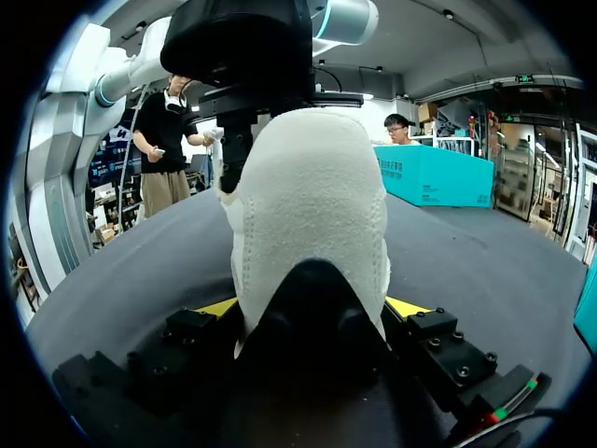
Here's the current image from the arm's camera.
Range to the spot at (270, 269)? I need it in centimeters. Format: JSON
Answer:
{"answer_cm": 7.9}
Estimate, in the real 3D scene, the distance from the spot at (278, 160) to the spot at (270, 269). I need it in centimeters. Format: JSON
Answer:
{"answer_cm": 4.7}
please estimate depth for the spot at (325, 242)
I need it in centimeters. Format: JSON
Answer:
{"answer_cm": 7.8}
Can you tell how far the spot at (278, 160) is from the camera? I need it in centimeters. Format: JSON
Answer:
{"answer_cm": 8.0}
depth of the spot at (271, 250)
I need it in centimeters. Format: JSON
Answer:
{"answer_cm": 7.9}
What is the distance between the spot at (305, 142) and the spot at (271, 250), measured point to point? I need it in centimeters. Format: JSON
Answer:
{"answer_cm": 4.9}
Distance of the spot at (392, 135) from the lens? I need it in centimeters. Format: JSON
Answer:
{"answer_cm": 143.7}
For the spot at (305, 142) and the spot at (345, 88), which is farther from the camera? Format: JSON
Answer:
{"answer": "spot at (345, 88)"}
